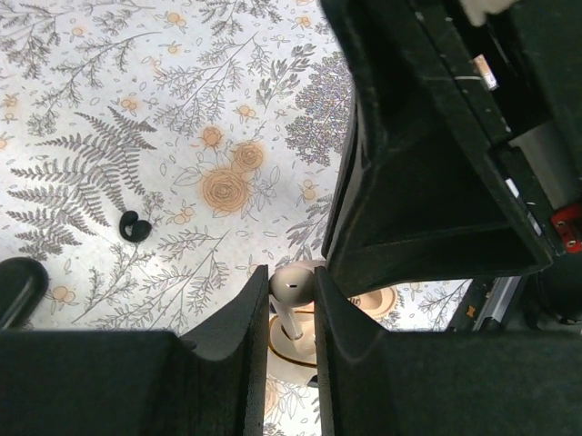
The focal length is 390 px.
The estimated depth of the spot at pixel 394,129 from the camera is 90 millimeters.
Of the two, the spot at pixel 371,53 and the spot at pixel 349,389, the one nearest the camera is the spot at pixel 349,389.
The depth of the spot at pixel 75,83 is 363 millimeters.
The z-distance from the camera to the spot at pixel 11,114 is 340 millimeters.
